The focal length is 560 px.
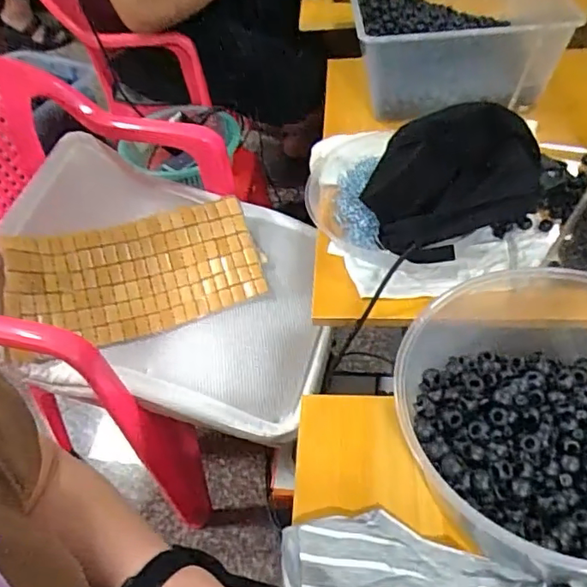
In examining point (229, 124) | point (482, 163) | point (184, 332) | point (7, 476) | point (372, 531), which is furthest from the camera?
point (229, 124)

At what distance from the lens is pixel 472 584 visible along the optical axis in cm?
38.6

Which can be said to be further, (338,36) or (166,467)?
(338,36)

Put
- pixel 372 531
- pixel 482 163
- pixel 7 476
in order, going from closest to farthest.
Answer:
pixel 7 476, pixel 372 531, pixel 482 163

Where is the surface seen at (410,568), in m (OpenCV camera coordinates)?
(0.083, 0.195, 0.399)

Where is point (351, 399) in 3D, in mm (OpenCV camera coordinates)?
(52, 94, 498)

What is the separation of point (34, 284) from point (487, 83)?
2.316ft

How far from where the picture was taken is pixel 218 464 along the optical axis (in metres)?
1.035

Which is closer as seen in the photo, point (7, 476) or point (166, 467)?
point (7, 476)

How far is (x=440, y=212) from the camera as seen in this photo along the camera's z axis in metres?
0.579

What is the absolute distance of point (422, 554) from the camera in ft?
1.321

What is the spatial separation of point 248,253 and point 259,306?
10.1 cm

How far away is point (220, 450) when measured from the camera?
1.045 meters

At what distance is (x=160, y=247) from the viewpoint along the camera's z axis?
0.872 m

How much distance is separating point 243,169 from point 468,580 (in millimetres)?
952

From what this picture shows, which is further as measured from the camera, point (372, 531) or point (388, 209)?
point (388, 209)

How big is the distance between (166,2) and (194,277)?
0.602m

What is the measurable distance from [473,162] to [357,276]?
0.571ft

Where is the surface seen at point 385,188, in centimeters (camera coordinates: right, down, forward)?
(9.8, -11.3, 59.3)

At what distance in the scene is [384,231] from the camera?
1.988 ft

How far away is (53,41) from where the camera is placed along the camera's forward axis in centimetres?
241.4

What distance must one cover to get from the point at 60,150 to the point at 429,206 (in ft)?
2.224

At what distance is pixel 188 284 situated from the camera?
85.7 centimetres
